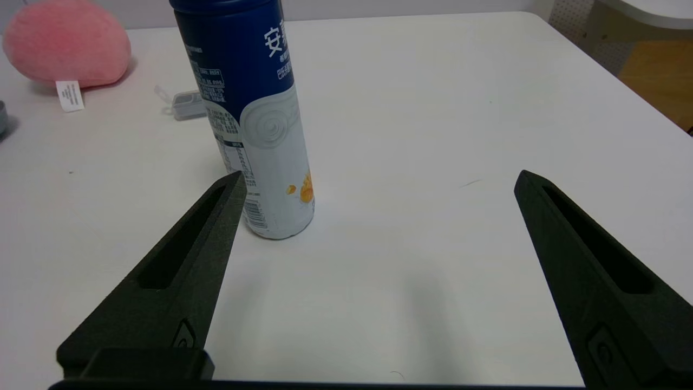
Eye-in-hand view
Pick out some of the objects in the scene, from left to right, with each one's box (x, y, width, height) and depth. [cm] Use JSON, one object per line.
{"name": "pink plush toy", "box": [2, 0, 129, 88], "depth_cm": 37.5}
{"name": "blue and white can", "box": [170, 0, 145, 239], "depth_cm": 14.8}

